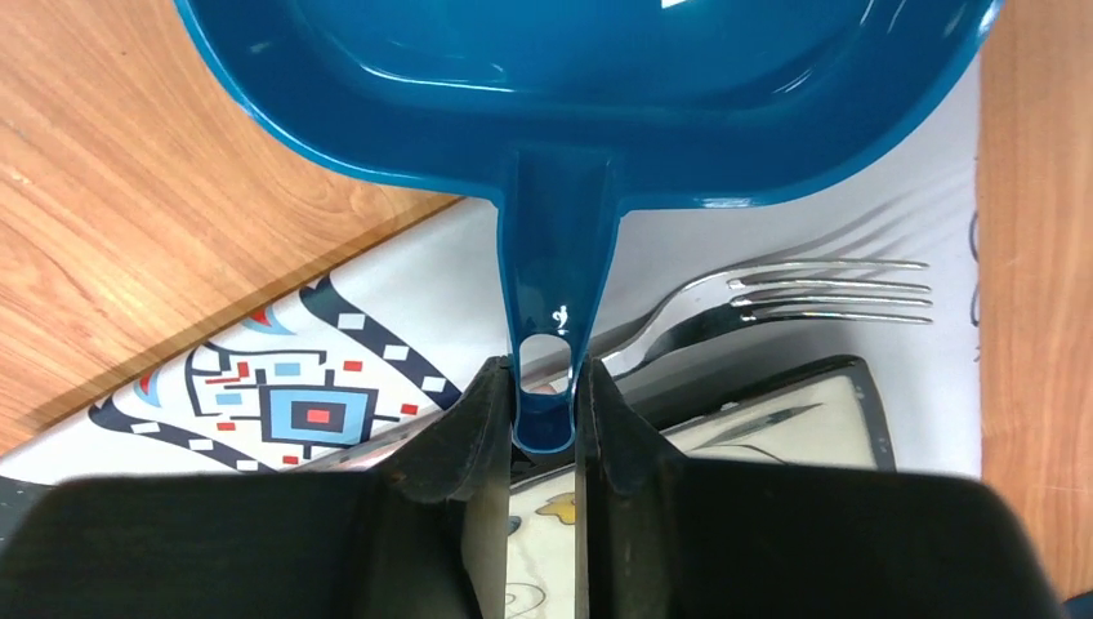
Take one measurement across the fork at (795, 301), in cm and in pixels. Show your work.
Physical size ≈ 7.5 cm
Opposite edges: (636, 330), (902, 282)
Size in the image = sqrt((902 - 636)^2 + (330 - 282)^2) = 270 px
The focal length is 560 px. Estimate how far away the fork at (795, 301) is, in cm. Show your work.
Distance = focal length * physical size / size in the image = 560 * 7.5 / 270 = 15.6 cm
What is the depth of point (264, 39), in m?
0.10
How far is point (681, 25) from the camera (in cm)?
10.8
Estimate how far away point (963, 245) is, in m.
0.15
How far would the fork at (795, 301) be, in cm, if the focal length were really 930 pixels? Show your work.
Distance = focal length * physical size / size in the image = 930 * 7.5 / 270 = 25.8 cm
